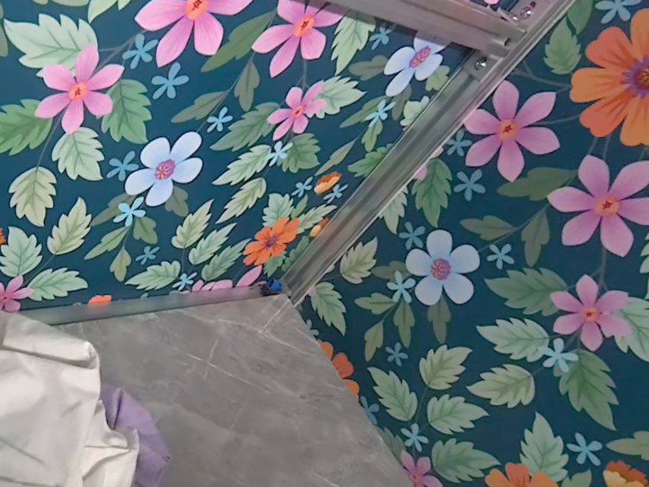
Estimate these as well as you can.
The point at (394, 424) has a depth from the camera of 87 centimeters.
The point at (278, 171) has a depth from the camera of 70 centimeters.
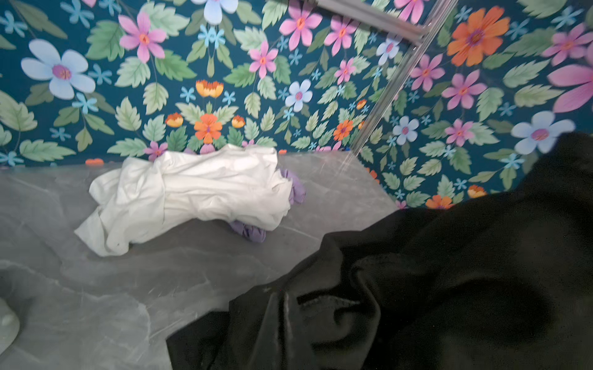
The point at (241, 212) has a depth from the camera of 40 centimeters.
The point at (77, 33) has a depth from the camera of 34 centimeters.
